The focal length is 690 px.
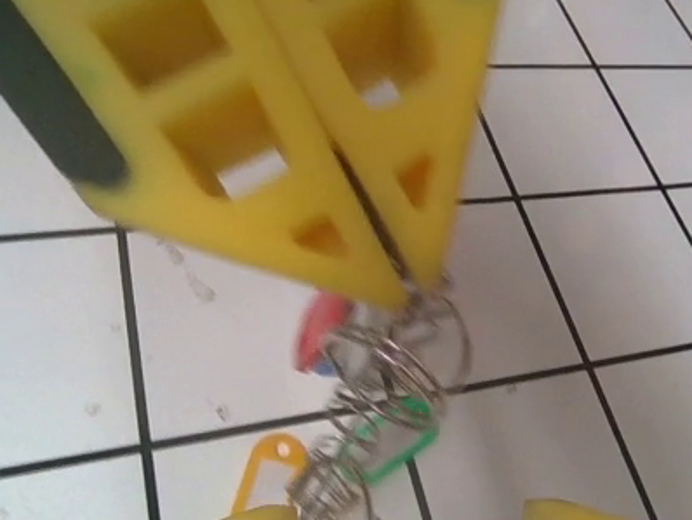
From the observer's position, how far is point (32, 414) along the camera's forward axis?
260 mm

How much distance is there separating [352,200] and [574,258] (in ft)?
0.986

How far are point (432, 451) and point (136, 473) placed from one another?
115 mm

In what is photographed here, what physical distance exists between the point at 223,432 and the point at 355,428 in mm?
52

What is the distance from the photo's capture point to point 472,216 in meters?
0.354

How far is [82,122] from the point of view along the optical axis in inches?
2.72

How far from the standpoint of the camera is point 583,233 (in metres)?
0.363

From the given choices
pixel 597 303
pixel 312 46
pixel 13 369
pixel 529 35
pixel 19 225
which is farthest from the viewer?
pixel 529 35

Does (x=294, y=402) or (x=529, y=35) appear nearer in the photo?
(x=294, y=402)

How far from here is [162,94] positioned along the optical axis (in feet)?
0.229

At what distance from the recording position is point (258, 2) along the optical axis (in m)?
0.070

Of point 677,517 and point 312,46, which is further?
point 677,517

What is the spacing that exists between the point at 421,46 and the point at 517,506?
0.790ft

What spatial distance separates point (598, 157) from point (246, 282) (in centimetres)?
22.5

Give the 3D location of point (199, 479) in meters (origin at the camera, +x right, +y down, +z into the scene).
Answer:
(-0.055, 0.082, 0.258)

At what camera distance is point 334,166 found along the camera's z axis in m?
0.076

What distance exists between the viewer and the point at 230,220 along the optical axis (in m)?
0.075

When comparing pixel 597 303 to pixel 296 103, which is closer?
pixel 296 103

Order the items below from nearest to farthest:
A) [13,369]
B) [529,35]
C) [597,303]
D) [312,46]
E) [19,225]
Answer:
[312,46] < [13,369] < [19,225] < [597,303] < [529,35]

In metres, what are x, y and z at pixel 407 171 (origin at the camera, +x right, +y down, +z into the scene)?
(0.007, -0.010, 0.079)

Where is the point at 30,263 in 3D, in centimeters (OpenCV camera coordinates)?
(-12.9, 0.2, 29.2)

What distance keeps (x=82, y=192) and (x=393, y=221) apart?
0.033 metres

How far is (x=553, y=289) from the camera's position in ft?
1.111
